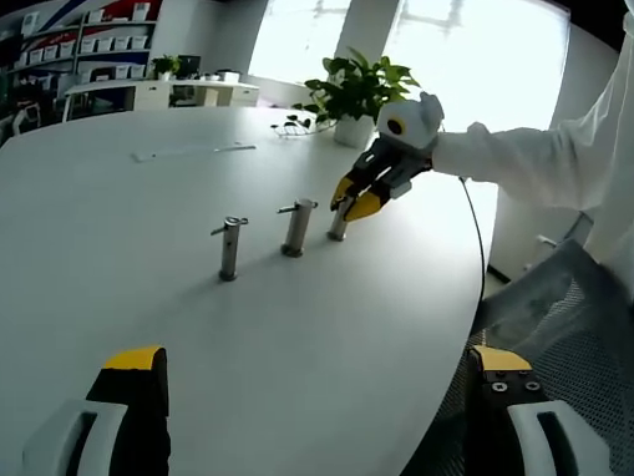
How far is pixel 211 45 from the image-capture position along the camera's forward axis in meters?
4.036

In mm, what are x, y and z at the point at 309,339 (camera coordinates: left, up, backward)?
(6, -85, -210)

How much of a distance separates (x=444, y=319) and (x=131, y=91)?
3.270 meters

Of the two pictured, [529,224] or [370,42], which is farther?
[370,42]

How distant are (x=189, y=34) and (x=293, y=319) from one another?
5.878 m

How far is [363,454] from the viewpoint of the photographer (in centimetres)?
13.3

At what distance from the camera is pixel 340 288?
27.4cm

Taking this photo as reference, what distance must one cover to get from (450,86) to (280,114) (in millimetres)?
1830

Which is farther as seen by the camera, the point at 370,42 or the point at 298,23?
the point at 298,23

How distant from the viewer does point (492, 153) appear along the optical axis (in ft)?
0.980

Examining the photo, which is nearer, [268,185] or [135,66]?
[268,185]

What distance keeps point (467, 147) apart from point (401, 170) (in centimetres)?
10.9

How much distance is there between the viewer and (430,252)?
15.51 inches

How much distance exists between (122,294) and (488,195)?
1325mm

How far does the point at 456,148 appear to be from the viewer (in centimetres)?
31.7

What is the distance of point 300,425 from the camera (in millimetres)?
145

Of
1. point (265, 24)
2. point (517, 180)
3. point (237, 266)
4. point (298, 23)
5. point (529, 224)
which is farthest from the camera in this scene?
point (265, 24)

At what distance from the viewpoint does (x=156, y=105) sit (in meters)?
2.208

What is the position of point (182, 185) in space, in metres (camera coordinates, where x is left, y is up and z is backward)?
(0.208, 0.082, -0.365)

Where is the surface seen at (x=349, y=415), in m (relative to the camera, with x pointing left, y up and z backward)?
(-0.024, -0.128, -0.159)

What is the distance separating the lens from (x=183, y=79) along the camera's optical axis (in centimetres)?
275.4

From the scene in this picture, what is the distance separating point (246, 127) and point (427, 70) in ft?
7.303

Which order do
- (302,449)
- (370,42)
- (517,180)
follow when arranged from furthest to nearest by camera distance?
(370,42)
(517,180)
(302,449)
